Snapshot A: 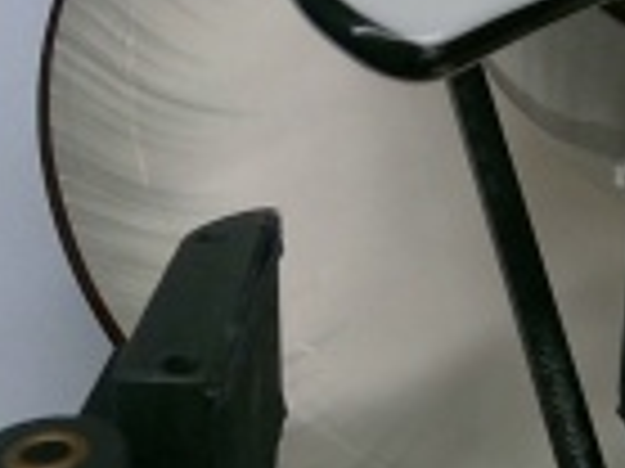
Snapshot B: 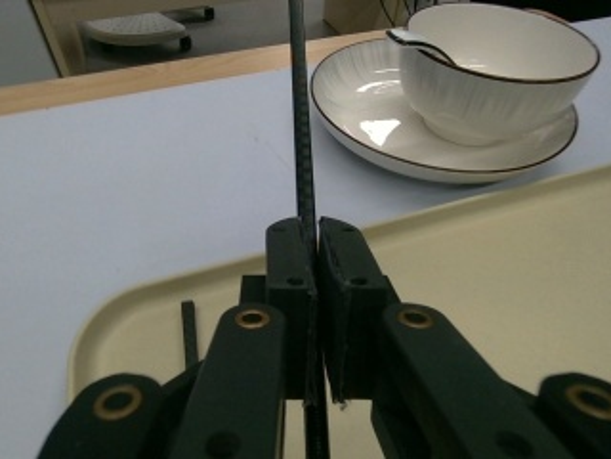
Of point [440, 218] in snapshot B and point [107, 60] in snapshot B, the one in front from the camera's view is point [440, 218] in snapshot B.
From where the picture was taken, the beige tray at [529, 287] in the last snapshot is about 0.225 m away.
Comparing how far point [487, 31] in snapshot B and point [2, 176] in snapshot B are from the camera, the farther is point [487, 31] in snapshot B.
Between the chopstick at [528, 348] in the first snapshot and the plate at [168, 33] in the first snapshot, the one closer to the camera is the chopstick.
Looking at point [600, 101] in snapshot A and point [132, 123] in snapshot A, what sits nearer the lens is point [600, 101] in snapshot A.
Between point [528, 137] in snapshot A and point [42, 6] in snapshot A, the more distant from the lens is point [42, 6] in snapshot A.
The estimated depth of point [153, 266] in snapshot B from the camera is 0.222 m.
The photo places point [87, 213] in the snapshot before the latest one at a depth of 0.135 m.
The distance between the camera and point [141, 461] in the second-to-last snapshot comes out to 0.074 m.
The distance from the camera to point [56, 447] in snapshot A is 0.072 m.
